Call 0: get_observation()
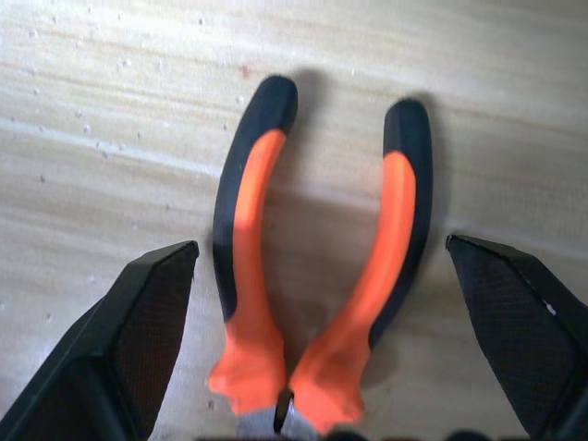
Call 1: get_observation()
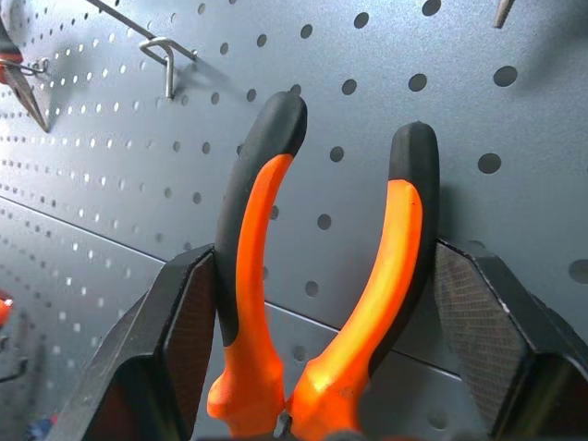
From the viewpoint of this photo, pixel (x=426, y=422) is 4.2 in away.
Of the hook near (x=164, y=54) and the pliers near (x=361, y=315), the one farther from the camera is the hook.
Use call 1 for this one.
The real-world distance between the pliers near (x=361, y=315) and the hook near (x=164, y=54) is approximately 7.4 in.
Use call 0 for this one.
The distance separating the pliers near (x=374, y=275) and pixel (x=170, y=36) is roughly 3.8 in.
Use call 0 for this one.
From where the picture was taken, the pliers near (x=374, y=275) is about 3.8 in away.
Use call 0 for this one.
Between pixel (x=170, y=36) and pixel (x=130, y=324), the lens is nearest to pixel (x=130, y=324).
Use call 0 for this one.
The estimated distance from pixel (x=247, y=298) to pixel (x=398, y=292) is 1.6 in.
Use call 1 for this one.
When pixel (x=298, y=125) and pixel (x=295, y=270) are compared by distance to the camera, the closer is pixel (x=298, y=125).
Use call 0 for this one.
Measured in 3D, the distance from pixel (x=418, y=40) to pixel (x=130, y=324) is 4.4 in.
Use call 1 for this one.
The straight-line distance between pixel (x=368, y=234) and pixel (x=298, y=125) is 2.0 in.
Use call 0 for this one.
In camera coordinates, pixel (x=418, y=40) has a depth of 4.4 in.
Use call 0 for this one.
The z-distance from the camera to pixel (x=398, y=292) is 3.8 in.
